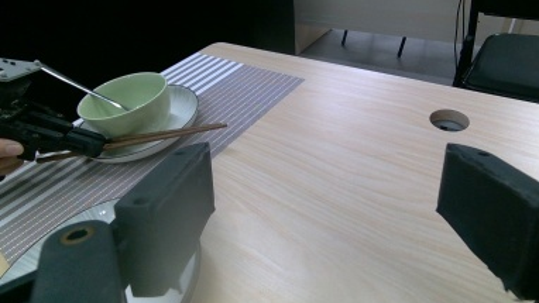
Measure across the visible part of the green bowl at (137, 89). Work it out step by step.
Actual span ≈ 11.9 cm
Edge pixels: (78, 112), (168, 98)
Apparent span = √((168 - 78)² + (112 - 98)²) = 91 px
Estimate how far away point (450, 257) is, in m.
0.27
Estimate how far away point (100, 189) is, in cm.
39.5
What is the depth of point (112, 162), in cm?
40.9
